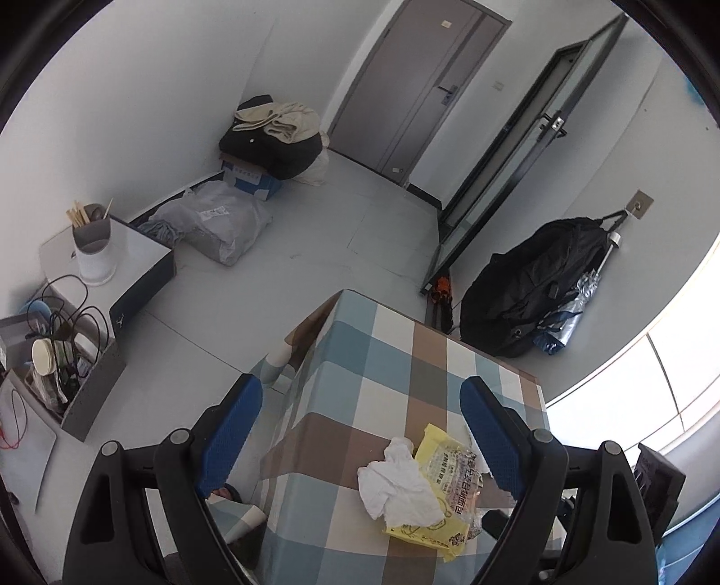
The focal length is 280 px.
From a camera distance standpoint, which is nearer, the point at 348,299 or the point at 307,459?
the point at 307,459

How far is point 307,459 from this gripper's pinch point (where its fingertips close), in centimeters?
14.1

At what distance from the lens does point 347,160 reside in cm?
222.4

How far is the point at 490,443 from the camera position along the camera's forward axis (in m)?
0.077

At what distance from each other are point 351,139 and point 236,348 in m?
2.208

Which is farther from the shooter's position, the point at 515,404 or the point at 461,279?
the point at 461,279

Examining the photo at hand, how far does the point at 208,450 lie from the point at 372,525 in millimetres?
216

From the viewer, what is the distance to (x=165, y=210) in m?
0.697

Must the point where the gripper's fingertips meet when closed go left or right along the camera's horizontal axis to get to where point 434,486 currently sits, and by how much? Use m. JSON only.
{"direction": "right", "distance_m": 0.073}

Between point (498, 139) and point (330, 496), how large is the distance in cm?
231.0

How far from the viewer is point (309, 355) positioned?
409 mm

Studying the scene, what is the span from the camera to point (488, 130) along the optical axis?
1814 millimetres

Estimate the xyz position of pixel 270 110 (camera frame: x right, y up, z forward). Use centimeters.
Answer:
(-35.9, 79.4, 87.4)

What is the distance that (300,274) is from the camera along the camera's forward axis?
39.58 inches

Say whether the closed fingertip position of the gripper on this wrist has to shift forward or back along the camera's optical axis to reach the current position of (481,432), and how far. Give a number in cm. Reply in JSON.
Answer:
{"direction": "back", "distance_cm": 4.5}

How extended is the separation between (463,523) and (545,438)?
229mm

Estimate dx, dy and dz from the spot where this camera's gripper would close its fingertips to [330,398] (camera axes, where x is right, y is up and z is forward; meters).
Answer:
(-0.028, -0.058, 0.139)

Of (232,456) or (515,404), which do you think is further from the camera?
(515,404)

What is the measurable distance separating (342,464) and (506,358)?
0.640 meters

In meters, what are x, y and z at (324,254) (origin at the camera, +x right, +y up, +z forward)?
(-0.146, 0.220, 1.152)

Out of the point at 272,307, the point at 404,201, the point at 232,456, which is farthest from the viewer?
the point at 404,201

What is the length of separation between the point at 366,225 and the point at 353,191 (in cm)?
42.0

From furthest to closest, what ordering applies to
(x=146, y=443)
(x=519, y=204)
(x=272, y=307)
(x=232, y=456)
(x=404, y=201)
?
(x=404, y=201), (x=519, y=204), (x=272, y=307), (x=146, y=443), (x=232, y=456)

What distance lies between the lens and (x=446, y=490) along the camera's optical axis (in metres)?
0.221

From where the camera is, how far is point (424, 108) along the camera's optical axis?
1.853 m

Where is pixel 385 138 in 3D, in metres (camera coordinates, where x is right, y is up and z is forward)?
(0.237, 1.474, 2.111)

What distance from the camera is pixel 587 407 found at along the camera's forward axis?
48.4cm
